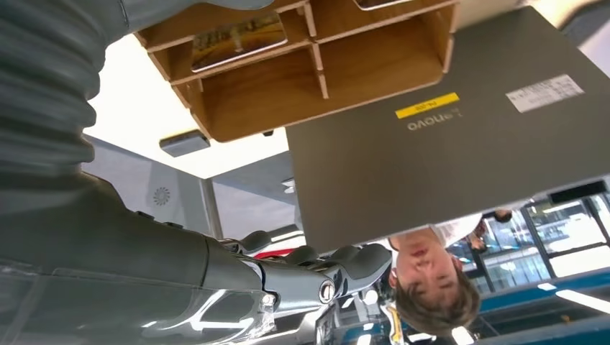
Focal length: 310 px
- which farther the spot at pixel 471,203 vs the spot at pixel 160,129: The spot at pixel 160,129.
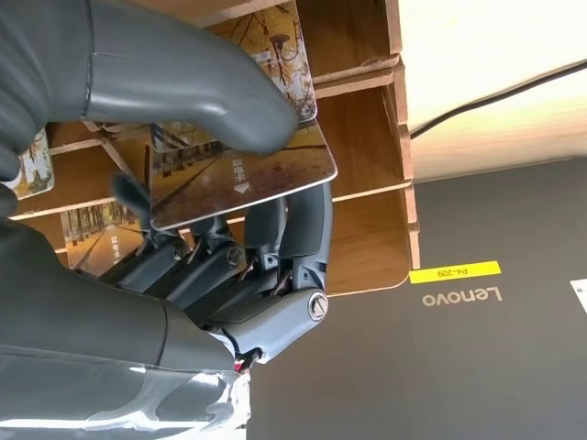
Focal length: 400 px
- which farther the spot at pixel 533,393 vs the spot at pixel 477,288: The spot at pixel 477,288.
